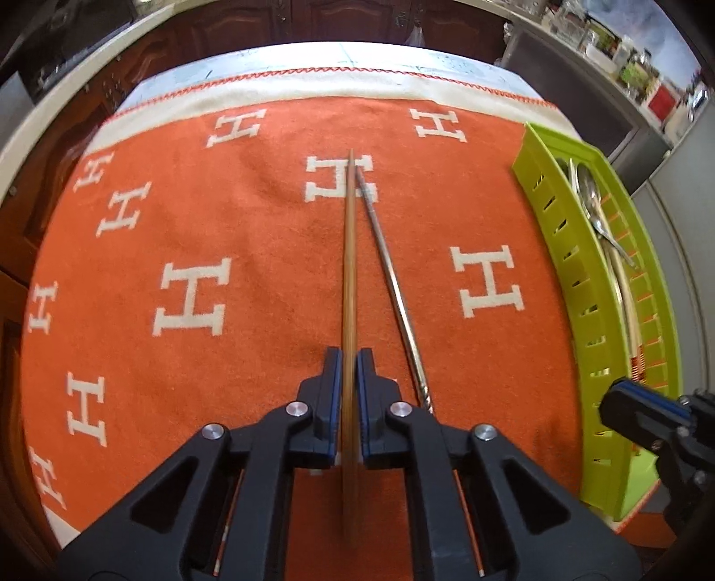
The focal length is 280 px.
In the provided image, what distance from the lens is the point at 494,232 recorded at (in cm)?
16.5

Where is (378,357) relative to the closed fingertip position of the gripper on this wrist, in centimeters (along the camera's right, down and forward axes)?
(1.4, 0.3, 0.0)

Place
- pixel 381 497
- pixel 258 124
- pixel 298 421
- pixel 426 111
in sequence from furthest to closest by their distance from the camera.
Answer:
1. pixel 426 111
2. pixel 258 124
3. pixel 381 497
4. pixel 298 421

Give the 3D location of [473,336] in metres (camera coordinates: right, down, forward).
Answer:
(0.067, 0.030, 0.137)

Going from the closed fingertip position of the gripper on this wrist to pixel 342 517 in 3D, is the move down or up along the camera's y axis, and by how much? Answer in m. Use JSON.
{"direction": "down", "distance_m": 0.078}

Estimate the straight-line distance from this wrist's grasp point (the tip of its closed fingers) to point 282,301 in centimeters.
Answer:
4.3

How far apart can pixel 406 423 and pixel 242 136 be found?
219 mm

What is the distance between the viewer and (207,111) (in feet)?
0.66

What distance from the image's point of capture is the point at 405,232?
159 millimetres

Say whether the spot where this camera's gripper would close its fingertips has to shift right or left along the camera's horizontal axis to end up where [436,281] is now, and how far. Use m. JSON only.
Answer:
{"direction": "right", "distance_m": 0.048}

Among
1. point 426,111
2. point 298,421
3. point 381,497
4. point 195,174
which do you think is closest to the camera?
point 298,421

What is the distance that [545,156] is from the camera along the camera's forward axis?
0.481ft

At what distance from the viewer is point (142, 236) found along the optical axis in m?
0.15

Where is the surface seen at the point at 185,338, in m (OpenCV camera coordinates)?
(-0.088, 0.031, 0.126)

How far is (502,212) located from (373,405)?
164 mm

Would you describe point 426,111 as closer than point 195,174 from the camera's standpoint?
No

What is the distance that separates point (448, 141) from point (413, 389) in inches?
7.55

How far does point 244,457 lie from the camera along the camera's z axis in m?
0.06

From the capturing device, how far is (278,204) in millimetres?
161

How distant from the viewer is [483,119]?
22.2 cm

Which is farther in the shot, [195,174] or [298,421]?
[195,174]

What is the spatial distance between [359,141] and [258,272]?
0.409 ft

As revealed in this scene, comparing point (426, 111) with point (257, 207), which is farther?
point (426, 111)

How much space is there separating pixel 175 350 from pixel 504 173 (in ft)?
0.87

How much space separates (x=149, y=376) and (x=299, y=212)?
0.429 feet

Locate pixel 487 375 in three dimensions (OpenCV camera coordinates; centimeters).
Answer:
(7.4, 5.1, 12.9)

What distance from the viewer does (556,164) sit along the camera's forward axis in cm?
13.8
